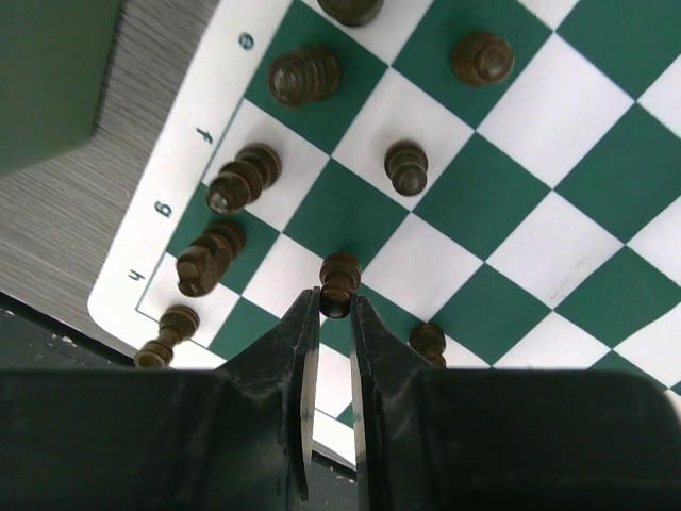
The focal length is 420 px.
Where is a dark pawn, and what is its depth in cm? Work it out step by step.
Location: (337, 279)
Edge pixels: (321, 285), (359, 285)
Span in pixels = 359 - 321 = 38 px
Actual span ≈ 1.4 cm
Depth = focal length × actual span / span in pixels = 420 × 1.4 / 38 = 15.5 cm
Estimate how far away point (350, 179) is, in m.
0.155
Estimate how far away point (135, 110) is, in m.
0.152
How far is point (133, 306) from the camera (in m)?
0.190
